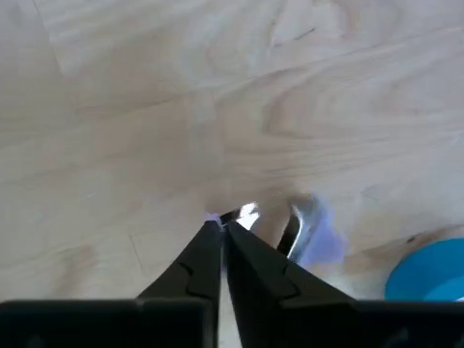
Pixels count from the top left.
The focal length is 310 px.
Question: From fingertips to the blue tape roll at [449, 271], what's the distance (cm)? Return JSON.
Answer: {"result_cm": 11.3}

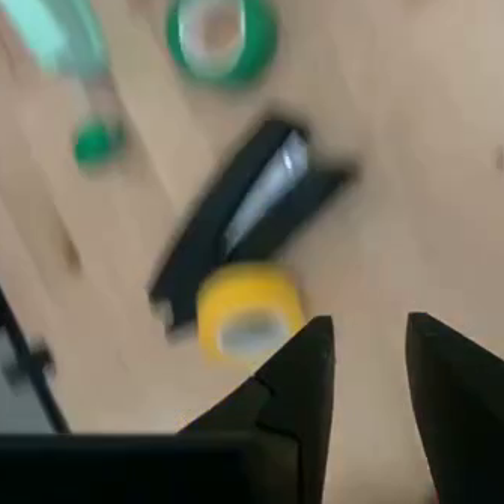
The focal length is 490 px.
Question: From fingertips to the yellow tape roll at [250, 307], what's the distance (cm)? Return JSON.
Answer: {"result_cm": 16.4}

